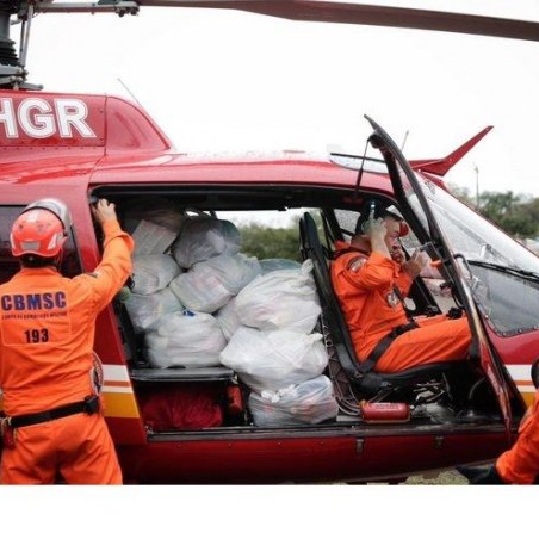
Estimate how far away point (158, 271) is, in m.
5.914
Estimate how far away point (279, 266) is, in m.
6.320
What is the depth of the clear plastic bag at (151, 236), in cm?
599.6
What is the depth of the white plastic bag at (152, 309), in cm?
586.3
